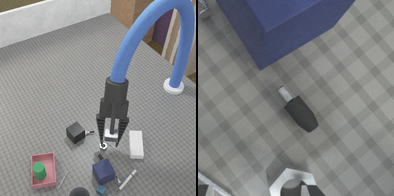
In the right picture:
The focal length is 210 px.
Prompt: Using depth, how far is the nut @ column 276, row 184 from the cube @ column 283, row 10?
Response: Approximately 8.9 centimeters

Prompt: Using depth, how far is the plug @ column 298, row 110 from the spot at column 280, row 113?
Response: Approximately 1.5 centimeters

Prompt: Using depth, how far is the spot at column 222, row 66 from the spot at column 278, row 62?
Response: Approximately 3.7 centimeters

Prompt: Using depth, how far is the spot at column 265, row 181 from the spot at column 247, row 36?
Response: Approximately 8.7 centimeters

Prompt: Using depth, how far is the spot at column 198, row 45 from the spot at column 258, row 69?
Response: Approximately 4.2 centimeters

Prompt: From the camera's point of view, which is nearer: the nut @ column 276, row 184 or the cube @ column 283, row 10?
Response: The cube

